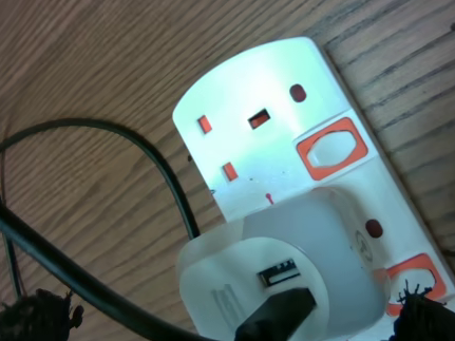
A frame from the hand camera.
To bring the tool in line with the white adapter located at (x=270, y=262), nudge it right.
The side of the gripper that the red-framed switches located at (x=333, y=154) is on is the right.
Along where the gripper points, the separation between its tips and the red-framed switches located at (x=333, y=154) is 0.044m.
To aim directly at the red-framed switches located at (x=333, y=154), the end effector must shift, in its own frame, up.
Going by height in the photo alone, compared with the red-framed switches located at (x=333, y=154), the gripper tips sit lower.
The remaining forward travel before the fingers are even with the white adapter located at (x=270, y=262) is 0.011m.
